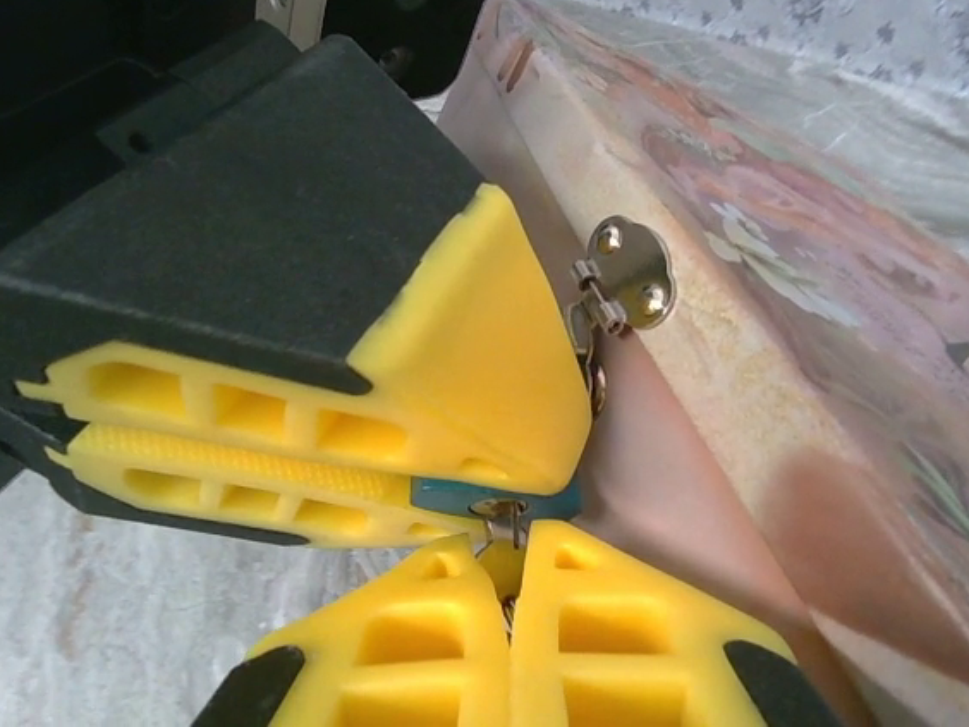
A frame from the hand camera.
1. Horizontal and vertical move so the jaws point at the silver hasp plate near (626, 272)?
Right: 1.7 cm; up: 3.4 cm.
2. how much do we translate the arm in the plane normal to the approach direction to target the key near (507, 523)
Left: 0.1 cm; up: 0.3 cm.
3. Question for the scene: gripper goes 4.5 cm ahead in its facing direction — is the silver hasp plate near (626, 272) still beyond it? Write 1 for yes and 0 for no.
0
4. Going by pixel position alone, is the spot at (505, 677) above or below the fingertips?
Below.
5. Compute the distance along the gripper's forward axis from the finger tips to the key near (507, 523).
0.5 cm.
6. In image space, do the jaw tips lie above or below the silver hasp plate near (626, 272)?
Below.
